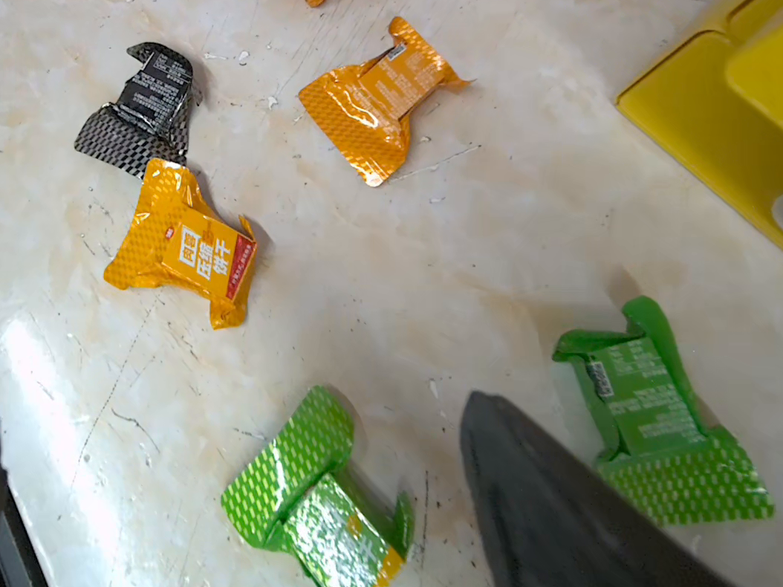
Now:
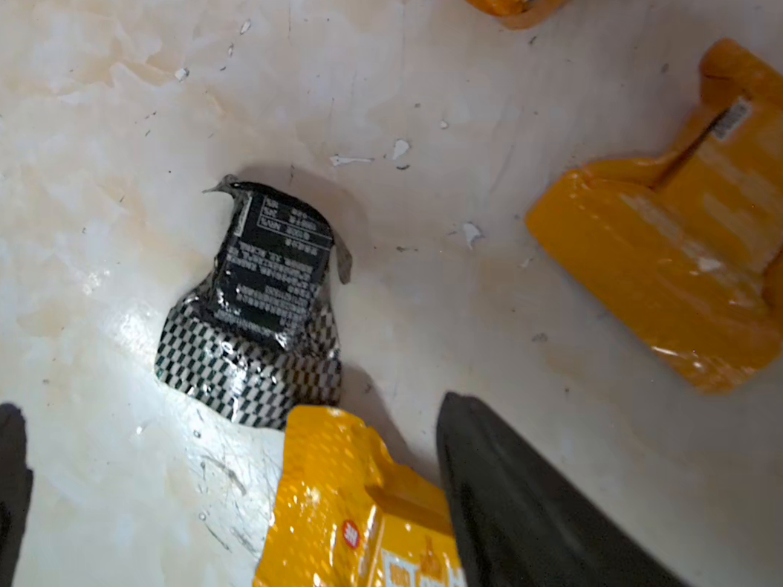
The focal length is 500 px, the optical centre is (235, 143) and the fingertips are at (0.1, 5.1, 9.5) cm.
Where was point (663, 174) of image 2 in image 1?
[363, 72]
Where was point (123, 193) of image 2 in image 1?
[78, 55]
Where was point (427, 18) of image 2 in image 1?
out of view
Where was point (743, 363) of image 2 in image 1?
[387, 168]
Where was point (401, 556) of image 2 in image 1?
[192, 230]
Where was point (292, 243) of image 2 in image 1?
[171, 77]
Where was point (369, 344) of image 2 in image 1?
[205, 149]
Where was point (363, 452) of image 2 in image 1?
[185, 188]
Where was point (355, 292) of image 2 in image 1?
[202, 120]
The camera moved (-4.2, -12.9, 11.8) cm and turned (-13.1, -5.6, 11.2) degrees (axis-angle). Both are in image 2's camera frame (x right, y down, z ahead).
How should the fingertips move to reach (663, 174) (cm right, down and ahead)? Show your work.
Match in image 1: (363, 72)
Lens distortion: small
Without the rotation = (363, 72) rotated by (13.1, 5.6, -11.2) degrees = (397, -86)
Parallax in x = 397 - 663 = -266 px
Pixels from centre = 397 - 235 = 162 px
Depth = (focal length · move right - pixels from centre · move ahead) / parallax = (500 · (-4.2) - 162 · 11.8) / (-266) = (-2100 - 1911.6) / (-266) = -4011.6 / (-266) = 15.1 cm
Right of the camera = (x - centre x) · depth / focal length = (663 - 235) · 15.1 / 500 = 12.9 cm
Down from the camera = (y - centre y) · depth / focal length = (174 - 143) · 15.1 / 500 = 0.9 cm
Offset = (right, down, depth) - fingertips = (12.9, 0.9, 15.1) - (0.1, 5.1, 9.5) = (12.8, -4.2, 5.6) cm
Between the fingers? no
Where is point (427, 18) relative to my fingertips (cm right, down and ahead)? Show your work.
Match in image 1: out of view, so can't triangulate
Depth by eye ≈ 18.8 cm
Right of the camera ≈ 7.2 cm
Down from the camera ≈ -4.3 cm
Offset = (right, down, depth) - fingertips = (7.2, -4.3, 18.8) - (0.1, 5.1, 9.5) = (7.1, -9.4, 9.3) cm
Between the fingers? no
